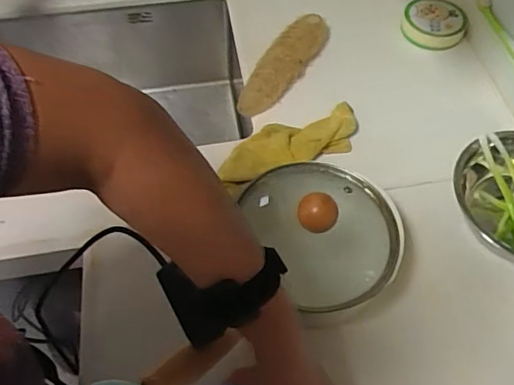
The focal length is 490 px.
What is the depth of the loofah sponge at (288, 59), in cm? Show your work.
Edge pixels: (321, 16), (242, 115)
True size ≈ 18.4 cm
Size in pixels = √((321 − 242)² + (115 − 16)²) = 127 px
Distance = focal length × true size ÷ size in pixels = 490 × 18.4 ÷ 127 = 71.0 cm
